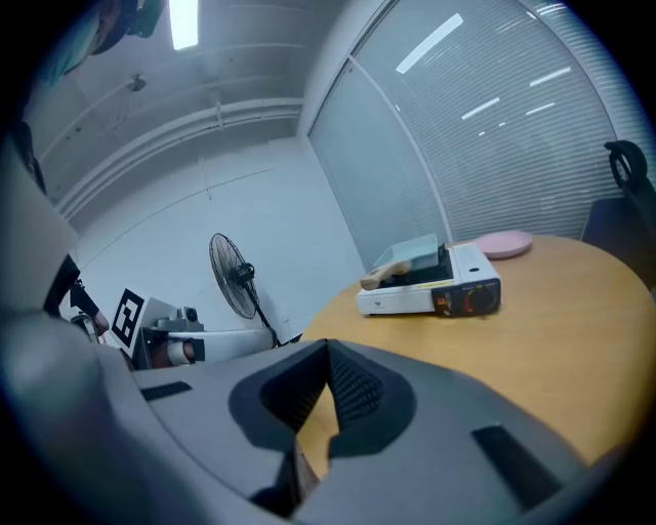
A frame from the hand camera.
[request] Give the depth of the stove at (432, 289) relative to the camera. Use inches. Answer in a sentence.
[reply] From the viewpoint of this photo, the stove at (432, 289) is 11.1 in away.
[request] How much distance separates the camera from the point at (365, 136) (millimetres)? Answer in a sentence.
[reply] Relative to the camera, the point at (365, 136) sits at a depth of 1040 mm.
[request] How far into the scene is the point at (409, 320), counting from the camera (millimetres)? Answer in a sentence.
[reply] The distance between the lens and the point at (409, 320) is 336 mm.
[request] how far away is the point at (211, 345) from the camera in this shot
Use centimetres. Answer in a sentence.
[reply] In camera coordinates, the point at (211, 345) has a depth of 9.6 cm.
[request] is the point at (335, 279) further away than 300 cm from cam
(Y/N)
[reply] N.
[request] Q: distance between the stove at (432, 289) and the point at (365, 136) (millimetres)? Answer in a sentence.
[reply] The segment joining the stove at (432, 289) and the point at (365, 136) has a length of 1320 mm.
